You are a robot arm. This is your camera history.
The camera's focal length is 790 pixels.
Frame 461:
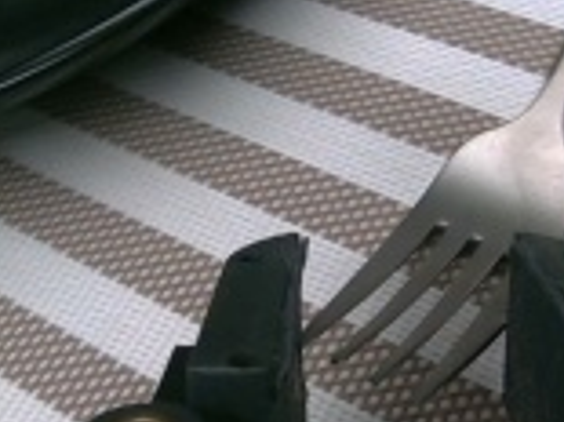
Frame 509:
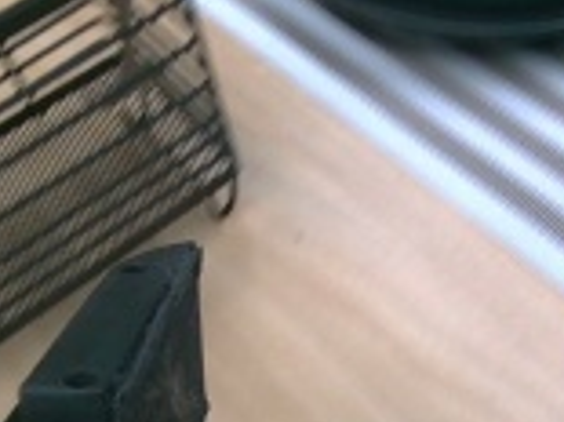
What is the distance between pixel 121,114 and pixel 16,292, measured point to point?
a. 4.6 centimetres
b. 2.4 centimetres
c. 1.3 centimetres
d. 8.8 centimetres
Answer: d
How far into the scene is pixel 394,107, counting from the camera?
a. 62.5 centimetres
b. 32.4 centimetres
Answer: b
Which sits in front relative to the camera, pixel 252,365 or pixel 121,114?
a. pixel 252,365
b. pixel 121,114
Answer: a
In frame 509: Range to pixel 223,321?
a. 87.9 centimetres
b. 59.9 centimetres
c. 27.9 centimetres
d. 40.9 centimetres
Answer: c
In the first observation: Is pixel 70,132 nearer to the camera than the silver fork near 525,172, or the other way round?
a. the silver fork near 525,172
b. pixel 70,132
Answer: a
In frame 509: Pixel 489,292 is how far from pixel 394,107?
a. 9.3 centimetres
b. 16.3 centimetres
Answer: a
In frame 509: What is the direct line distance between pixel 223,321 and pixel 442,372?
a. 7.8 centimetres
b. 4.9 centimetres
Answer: a
